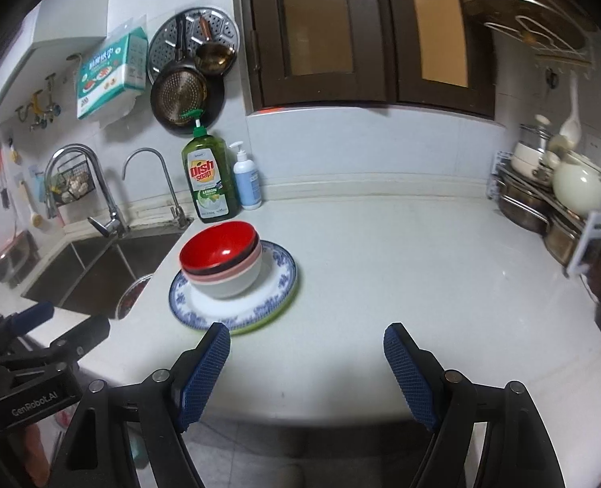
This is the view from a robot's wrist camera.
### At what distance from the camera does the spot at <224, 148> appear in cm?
about 54.2 centimeters

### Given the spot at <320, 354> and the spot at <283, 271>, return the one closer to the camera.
the spot at <320, 354>

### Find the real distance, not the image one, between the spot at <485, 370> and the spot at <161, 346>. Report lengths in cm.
about 44.7 centimeters

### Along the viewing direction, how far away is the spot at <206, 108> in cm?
about 52.3 centimeters

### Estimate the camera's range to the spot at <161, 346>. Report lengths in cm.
about 30.1 centimeters

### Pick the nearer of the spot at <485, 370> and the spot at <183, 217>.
the spot at <485, 370>

